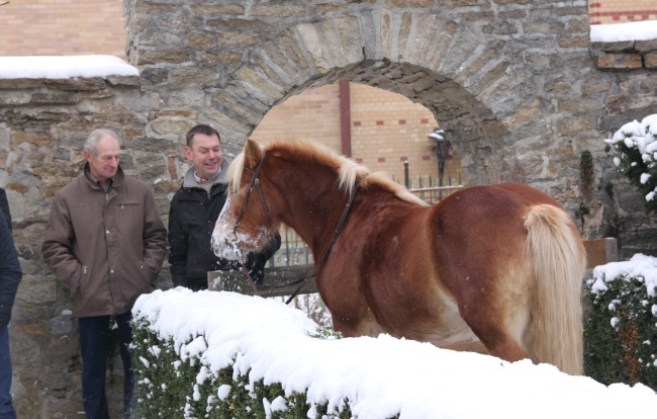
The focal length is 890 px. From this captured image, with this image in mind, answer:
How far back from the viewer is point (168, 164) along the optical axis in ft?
22.6

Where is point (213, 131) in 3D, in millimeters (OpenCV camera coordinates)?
(-762, -520, 5879)

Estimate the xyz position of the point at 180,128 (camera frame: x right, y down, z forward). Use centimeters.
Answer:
(-115, -63, 690)

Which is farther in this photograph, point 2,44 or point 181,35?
point 2,44

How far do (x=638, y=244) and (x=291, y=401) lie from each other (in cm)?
564

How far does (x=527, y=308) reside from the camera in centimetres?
421

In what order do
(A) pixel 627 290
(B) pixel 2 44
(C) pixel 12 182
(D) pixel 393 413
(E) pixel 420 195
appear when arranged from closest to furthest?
(D) pixel 393 413
(A) pixel 627 290
(C) pixel 12 182
(E) pixel 420 195
(B) pixel 2 44

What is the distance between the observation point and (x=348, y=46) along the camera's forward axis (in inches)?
277

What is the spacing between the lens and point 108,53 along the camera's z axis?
18172 mm

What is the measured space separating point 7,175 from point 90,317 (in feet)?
4.79

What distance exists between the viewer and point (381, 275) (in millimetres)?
4770

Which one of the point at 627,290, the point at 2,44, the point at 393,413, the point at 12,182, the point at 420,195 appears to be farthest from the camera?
the point at 2,44

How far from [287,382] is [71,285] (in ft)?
12.1

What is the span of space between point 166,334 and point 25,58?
10.9 feet

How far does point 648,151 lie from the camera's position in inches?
232

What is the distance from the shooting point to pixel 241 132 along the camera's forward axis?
6.97m

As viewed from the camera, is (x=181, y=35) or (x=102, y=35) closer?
(x=181, y=35)

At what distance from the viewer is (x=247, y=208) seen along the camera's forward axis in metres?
5.46

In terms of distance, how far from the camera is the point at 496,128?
744cm

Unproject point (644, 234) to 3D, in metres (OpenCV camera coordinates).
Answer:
(2.68, 0.21, 7.50)

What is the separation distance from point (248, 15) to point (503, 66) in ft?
7.00

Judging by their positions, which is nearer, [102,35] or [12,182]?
[12,182]

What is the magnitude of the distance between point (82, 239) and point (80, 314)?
495 millimetres
